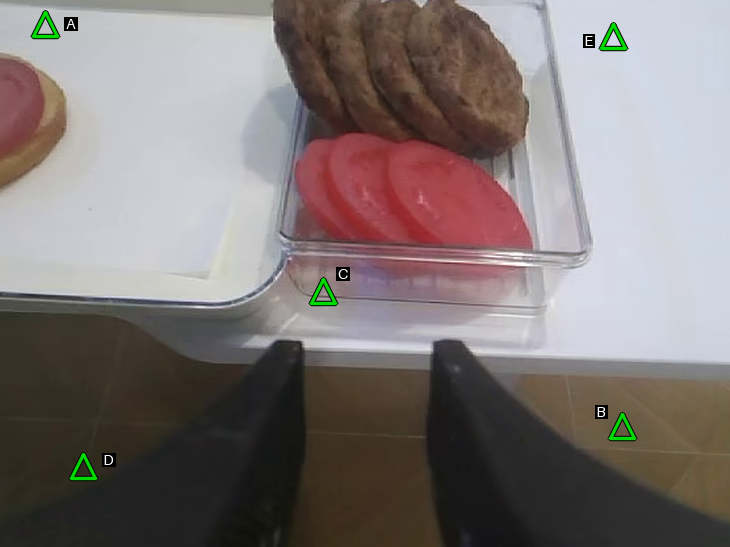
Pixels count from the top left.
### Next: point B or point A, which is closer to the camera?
point A

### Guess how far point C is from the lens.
roughly 30.8 cm

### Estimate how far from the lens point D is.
roughly 103.2 cm

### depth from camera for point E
roughly 43.0 cm

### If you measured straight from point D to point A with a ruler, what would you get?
roughly 80.4 cm

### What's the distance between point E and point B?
roughly 83.5 cm

